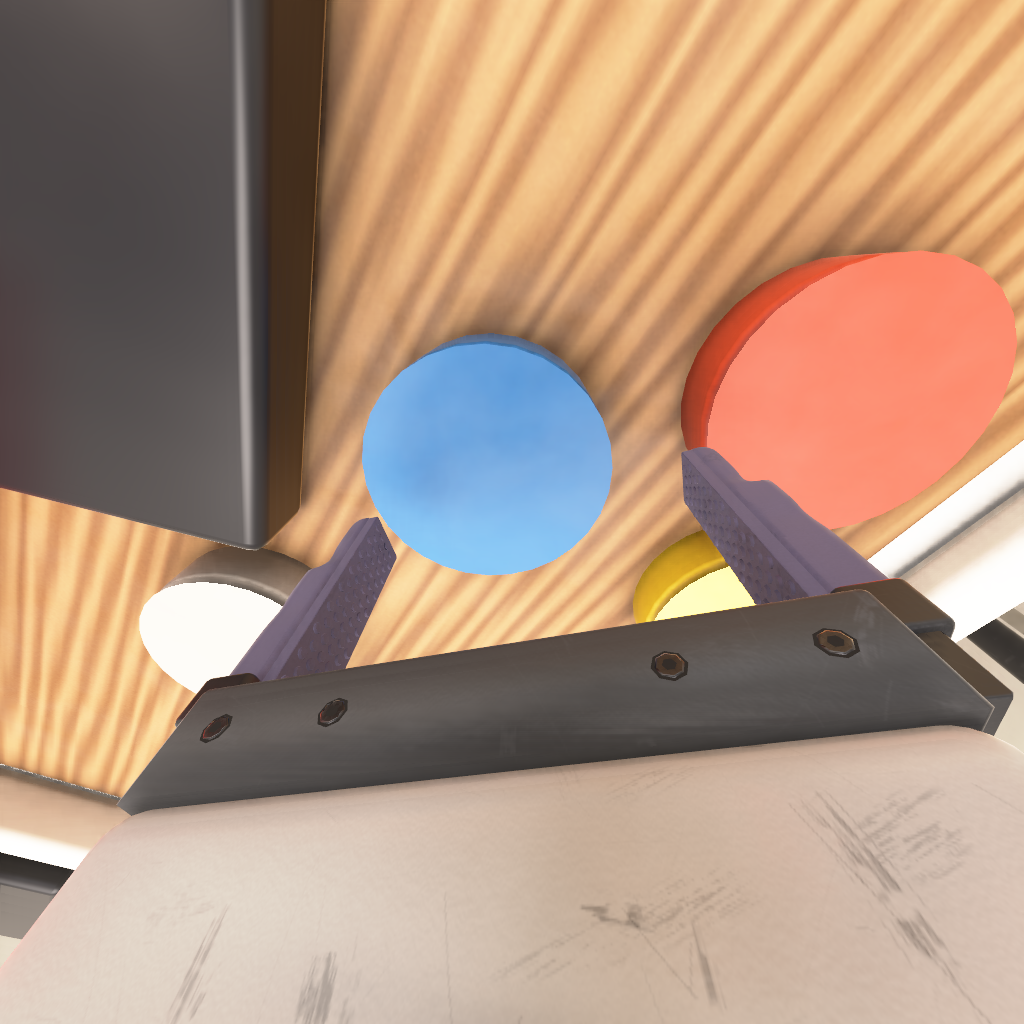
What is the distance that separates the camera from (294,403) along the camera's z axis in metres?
0.186

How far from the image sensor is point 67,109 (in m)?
0.118

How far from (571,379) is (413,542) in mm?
106

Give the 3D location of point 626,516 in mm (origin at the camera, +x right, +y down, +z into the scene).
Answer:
(64, 2, 229)

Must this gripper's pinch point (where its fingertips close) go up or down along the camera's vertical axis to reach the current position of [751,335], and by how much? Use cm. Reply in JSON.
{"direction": "up", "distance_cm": 6.5}

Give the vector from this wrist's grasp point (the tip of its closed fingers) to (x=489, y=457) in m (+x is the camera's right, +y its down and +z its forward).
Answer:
(-0.015, -0.022, 0.025)

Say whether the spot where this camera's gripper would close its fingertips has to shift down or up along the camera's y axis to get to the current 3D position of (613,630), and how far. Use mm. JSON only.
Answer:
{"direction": "down", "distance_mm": 20}

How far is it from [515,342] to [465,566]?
10.7cm

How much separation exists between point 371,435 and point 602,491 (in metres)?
0.103

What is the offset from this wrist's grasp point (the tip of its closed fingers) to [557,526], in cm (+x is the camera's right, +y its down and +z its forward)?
(1.6, 0.8, 4.1)

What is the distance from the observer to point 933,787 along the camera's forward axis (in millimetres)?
38

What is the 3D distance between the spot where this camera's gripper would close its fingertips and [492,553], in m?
0.057

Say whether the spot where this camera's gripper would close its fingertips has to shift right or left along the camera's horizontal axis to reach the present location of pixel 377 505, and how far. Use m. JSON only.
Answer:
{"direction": "left", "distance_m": 0.068}

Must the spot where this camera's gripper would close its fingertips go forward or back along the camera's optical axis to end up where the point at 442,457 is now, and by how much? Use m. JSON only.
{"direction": "forward", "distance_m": 0.026}

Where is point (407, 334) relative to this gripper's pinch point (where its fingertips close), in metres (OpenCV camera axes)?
(-0.053, -0.079, 0.033)

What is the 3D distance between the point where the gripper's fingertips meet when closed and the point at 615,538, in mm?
101

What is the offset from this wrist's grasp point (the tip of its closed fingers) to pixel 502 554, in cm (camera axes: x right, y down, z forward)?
(-1.0, 2.2, 5.0)

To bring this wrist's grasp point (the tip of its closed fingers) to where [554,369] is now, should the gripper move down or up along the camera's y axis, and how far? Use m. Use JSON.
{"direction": "up", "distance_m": 0.054}

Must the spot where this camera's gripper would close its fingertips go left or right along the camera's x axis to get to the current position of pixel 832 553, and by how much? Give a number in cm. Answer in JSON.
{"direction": "right", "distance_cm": 5.9}

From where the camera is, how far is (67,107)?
117 mm
